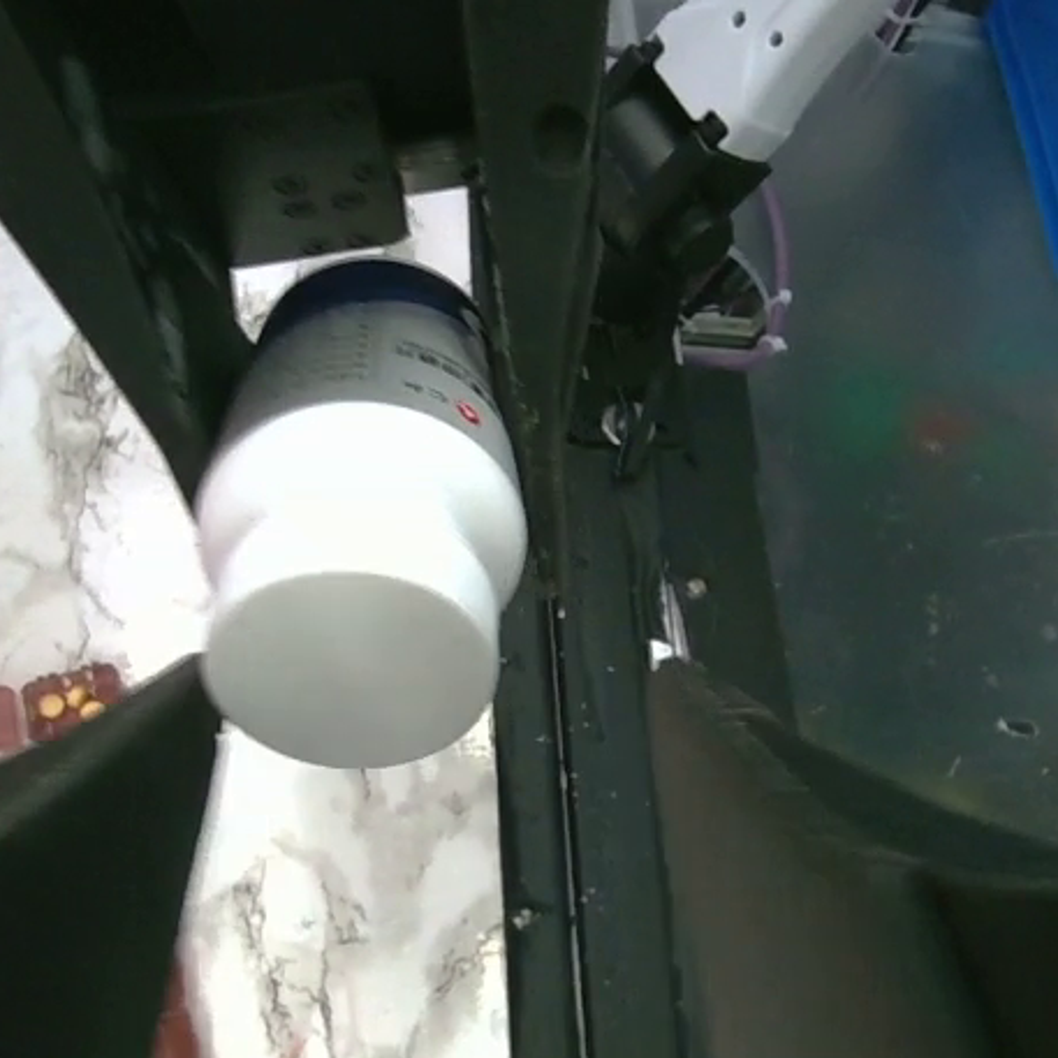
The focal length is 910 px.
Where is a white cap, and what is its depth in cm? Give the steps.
Location: (355, 630)
Opposite edges: (209, 635), (496, 635)
Apparent size = 496 - 209 = 287 px
True size ≈ 3.6 cm
Distance from the camera = focal length · true size / apparent size = 910 · 3.6 / 287 = 11.4 cm
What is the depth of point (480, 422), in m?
0.135
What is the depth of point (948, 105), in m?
0.663
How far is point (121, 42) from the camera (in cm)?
13.6
